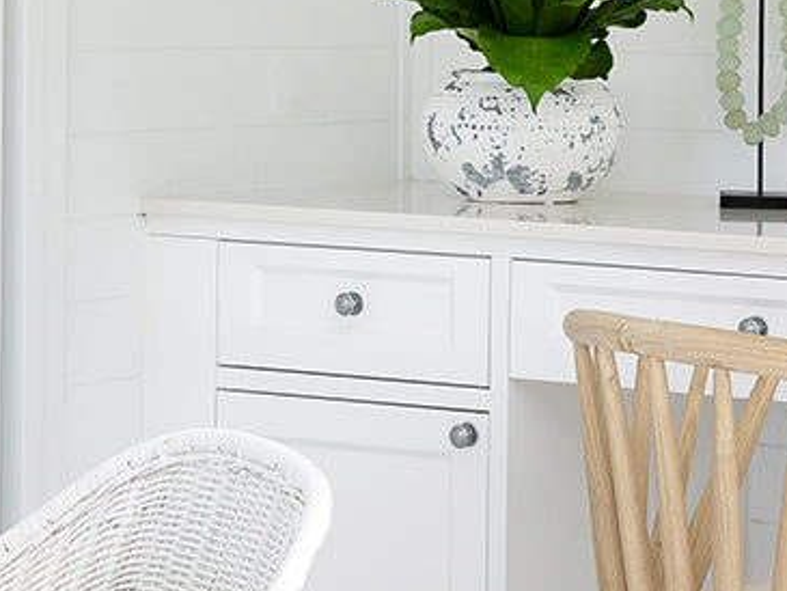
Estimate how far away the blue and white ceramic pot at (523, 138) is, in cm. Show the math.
Edges: (425, 132), (621, 132)
Actual size ≈ 24.4 cm
Size in the image = 621 − 425 = 196 px
Focal length ≈ 3020 px
Distance = focal length × actual size / size in the image = 3020 × 24.4 / 196 = 376.0 cm
